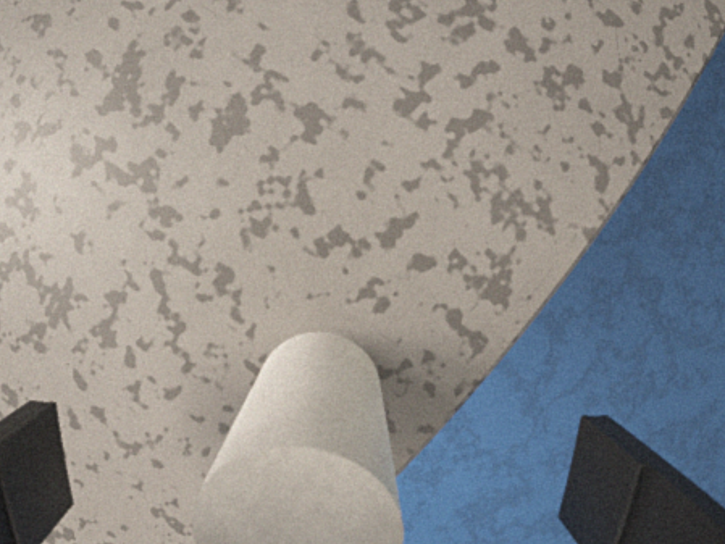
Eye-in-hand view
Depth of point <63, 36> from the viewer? approximately 10.0 cm
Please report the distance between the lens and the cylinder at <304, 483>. approximately 5.7 cm
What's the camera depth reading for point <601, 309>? approximately 91.6 cm
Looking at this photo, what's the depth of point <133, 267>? approximately 10.9 cm
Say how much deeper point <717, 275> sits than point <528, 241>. approximately 80.4 cm
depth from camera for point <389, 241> approximately 11.0 cm
